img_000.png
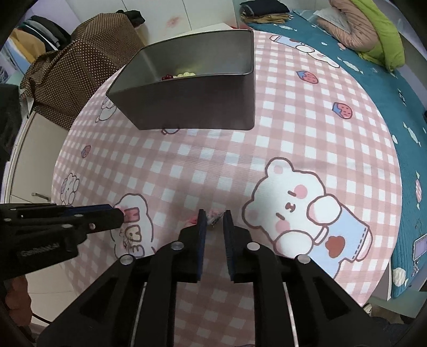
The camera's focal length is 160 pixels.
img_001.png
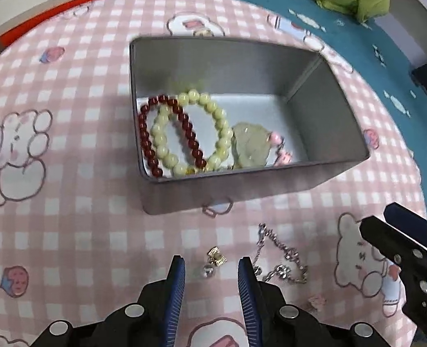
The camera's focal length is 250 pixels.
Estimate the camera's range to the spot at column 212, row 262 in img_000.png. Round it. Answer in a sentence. Measured from the camera, the spot at column 212, row 262 in img_000.png is 0.12 m away.
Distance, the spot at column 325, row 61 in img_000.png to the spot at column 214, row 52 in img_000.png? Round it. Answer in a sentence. The direct distance between the spot at column 325, row 61 in img_000.png and the spot at column 214, row 52 in img_000.png works out to 0.18 m.
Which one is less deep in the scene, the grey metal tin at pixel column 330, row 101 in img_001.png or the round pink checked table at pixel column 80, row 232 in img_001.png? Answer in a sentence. Of the grey metal tin at pixel column 330, row 101 in img_001.png and the round pink checked table at pixel column 80, row 232 in img_001.png, nearest the camera position is the round pink checked table.
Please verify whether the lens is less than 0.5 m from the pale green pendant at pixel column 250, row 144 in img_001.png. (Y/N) Y
